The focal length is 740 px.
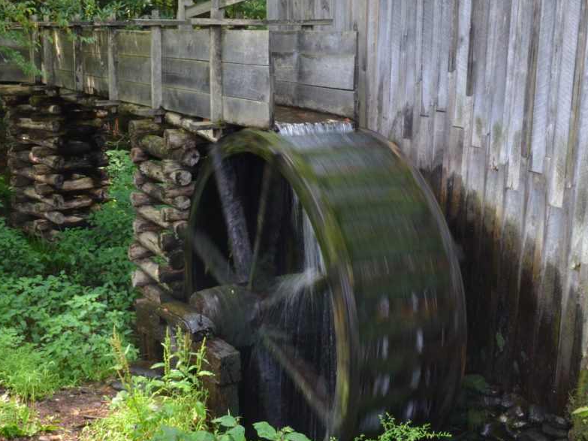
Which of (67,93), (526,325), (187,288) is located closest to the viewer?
(526,325)

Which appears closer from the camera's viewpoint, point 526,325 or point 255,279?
point 526,325

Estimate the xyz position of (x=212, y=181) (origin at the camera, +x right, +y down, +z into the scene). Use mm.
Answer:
(-628, -302, 5775)

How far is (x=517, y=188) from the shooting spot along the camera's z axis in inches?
173

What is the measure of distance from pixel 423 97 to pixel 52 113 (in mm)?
5788

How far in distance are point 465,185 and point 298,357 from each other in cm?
180

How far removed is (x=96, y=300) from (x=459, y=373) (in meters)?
4.25

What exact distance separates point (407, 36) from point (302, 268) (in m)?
1.95

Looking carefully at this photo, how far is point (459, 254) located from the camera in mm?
4893

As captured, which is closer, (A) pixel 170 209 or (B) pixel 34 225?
(A) pixel 170 209

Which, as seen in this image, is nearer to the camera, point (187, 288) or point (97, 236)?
point (187, 288)

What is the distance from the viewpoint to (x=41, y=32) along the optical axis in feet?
27.3

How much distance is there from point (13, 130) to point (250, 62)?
18.8ft

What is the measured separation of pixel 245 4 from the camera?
40.2ft

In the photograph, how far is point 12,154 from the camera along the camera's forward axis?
9823mm

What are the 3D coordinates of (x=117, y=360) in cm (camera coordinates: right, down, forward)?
(-126, 100, 531)

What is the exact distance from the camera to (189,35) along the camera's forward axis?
576 cm

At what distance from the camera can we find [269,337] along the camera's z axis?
5588mm

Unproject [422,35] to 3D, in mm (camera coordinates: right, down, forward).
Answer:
(866, -1245, 5013)

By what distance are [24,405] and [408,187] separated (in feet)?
9.64

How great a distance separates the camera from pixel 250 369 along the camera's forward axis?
5.82 metres

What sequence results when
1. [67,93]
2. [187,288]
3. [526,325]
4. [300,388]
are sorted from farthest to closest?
[67,93] → [187,288] → [300,388] → [526,325]

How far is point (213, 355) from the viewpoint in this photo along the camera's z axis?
494 cm
